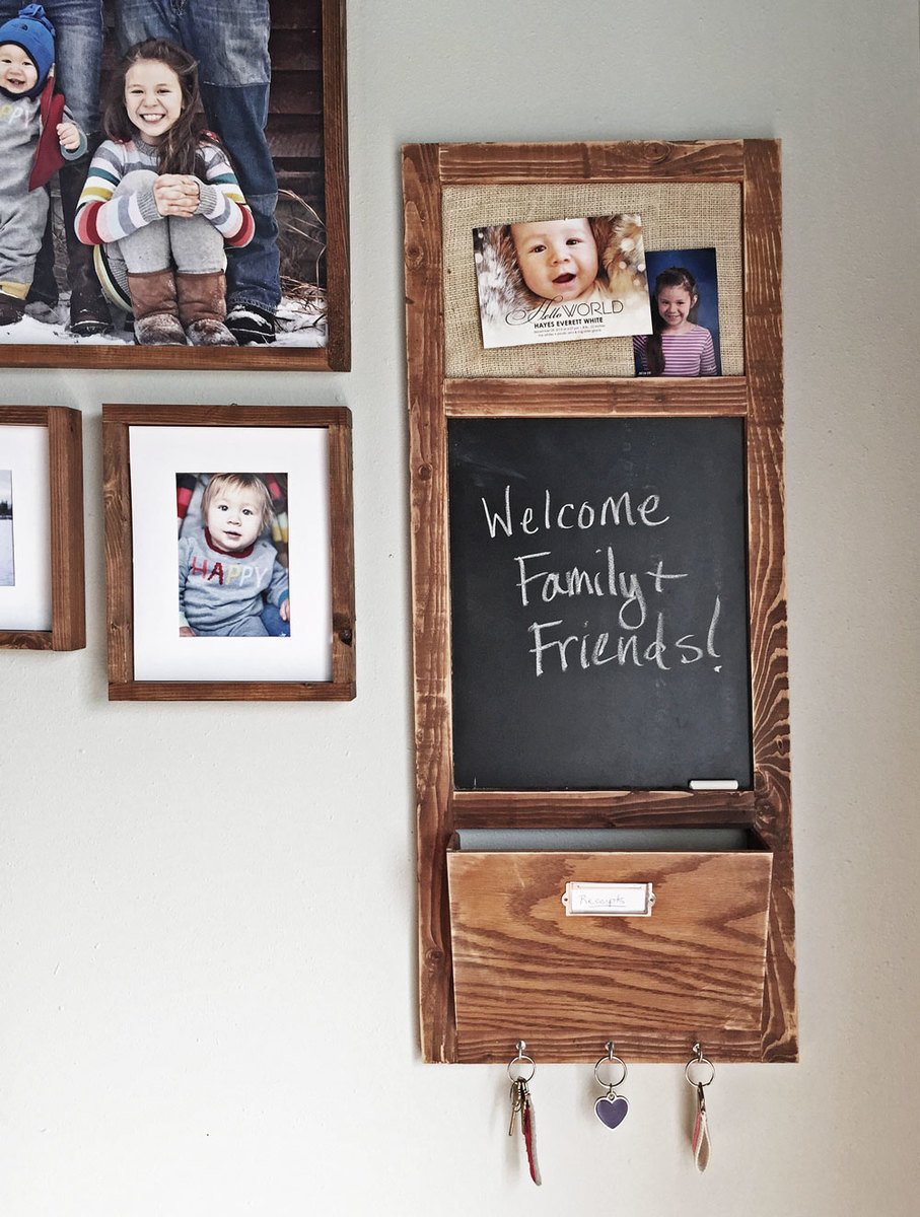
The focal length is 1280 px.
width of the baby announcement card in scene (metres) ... 0.17
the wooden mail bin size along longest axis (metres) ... 0.31
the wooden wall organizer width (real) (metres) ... 0.37
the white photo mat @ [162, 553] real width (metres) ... 0.20
